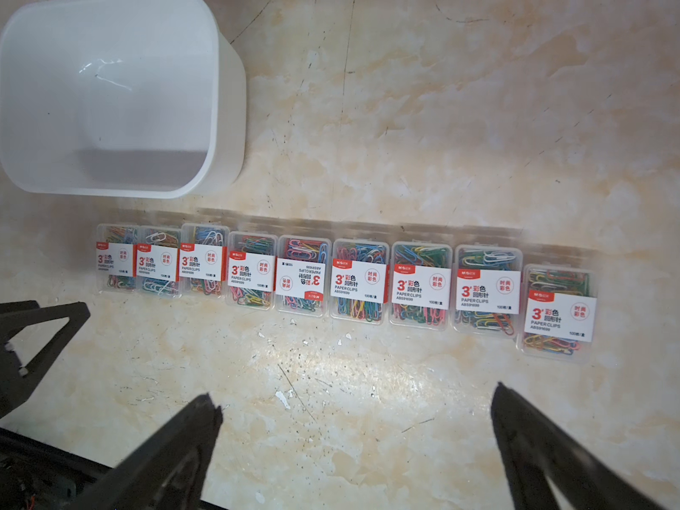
- How far back from the lens is point <119, 46>? Roughly is fine.
- 32 cm
- Estimate depth: point <28, 177>. Roughly is fine.
- 30 cm
- For this image, determine the depth of the paper clips located at <344, 282>. Roughly is fine.
- 26 cm
- Say the depth of point <410, 206>. Roughly is fine.
- 27 cm
